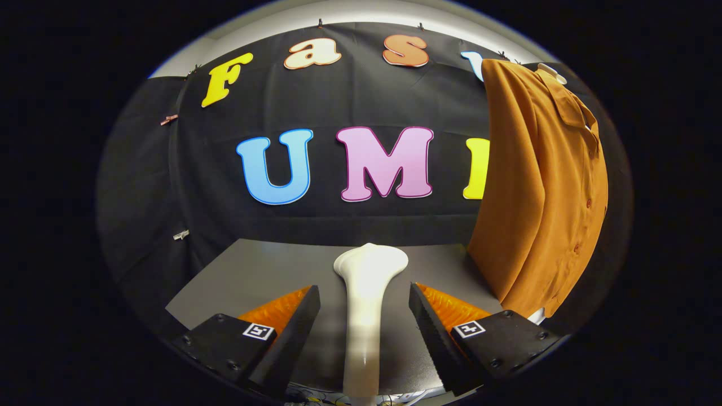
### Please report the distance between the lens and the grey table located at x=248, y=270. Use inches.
11.4

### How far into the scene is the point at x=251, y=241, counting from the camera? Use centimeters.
39.6

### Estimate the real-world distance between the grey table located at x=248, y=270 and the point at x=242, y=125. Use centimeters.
66.3

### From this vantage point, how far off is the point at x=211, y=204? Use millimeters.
668

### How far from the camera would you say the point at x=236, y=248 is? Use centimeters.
35.9

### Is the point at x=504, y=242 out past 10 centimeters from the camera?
yes

